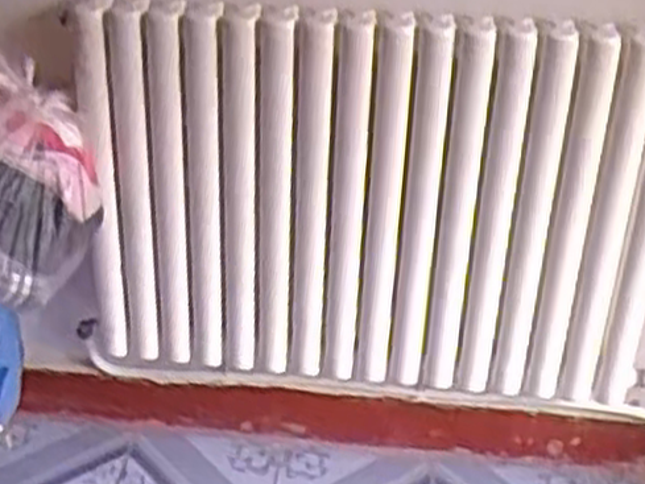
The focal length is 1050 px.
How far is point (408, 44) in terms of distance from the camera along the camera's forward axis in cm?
164.9

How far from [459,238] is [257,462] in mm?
659

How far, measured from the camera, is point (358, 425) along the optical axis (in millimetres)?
2117

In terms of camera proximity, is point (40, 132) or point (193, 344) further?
point (193, 344)

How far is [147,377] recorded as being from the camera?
2.185 meters

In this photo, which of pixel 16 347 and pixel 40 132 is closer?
pixel 40 132

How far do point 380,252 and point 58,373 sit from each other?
775 millimetres

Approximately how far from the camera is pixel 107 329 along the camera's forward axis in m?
1.999

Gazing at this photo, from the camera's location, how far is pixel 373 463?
7.071 feet

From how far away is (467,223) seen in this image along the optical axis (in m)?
1.862

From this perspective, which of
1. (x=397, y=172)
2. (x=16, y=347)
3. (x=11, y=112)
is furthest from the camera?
(x=16, y=347)

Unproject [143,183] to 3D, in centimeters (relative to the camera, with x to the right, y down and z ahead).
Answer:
(-31.0, -10.0, 179.5)

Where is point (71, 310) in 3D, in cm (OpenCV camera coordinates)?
(-48.7, 13.3, 201.0)

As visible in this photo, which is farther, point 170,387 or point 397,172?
point 170,387

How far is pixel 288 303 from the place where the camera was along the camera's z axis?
6.481 feet

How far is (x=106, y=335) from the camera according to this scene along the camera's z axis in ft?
6.601

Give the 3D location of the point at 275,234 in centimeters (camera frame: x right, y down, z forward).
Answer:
(-8.5, -1.4, 187.9)

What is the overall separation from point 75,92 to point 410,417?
0.911 meters

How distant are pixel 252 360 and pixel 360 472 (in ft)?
1.096

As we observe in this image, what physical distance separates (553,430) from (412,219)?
529mm

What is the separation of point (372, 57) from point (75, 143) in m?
0.515

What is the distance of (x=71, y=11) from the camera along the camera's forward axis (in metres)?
1.724

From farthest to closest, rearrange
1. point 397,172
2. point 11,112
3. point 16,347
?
point 16,347 → point 397,172 → point 11,112
